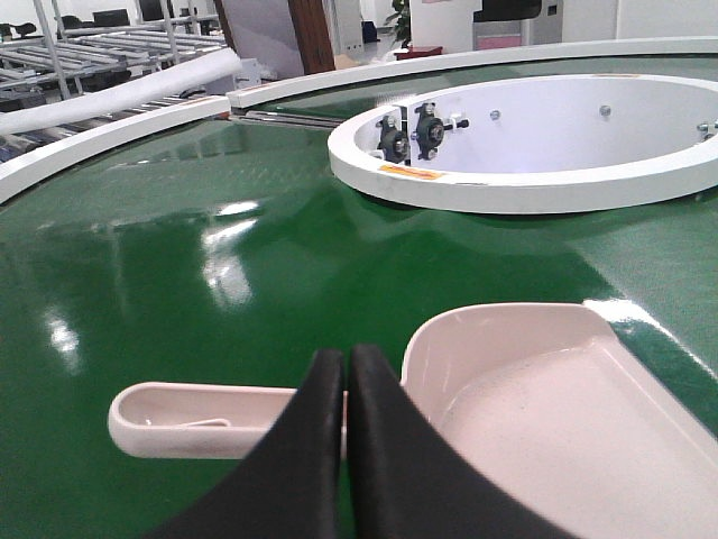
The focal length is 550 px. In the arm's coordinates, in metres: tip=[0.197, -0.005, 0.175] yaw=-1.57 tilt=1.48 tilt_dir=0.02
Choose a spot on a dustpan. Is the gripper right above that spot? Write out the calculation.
Dustpan: pixel (537, 416)
Where the gripper would land: below the picture
Error right in the picture ≈ 0.093 m
Error up in the picture ≈ 0.146 m
Picture right, in the arm's axes = (cos(yaw), sin(yaw)) = (cos(-1.57), sin(-1.57)) = (0.001, -1.000)
Picture up, in the arm's axes = (-sin(yaw), cos(yaw)) = (1.000, 0.001)
Move = error right × picture right + error up × picture up = 0.093 × (0.001, -1.000) + 0.146 × (1.000, 0.001) = (0.146, -0.093) m
Goal = tip + move = (0.197, -0.005) + (0.146, -0.093) = (0.343, -0.098) m
Length of the move = √(0.146² + (-0.093)²) = 0.173 m
Lined up (within 0.02 m)? 0.173 ≥ 0.02, so no
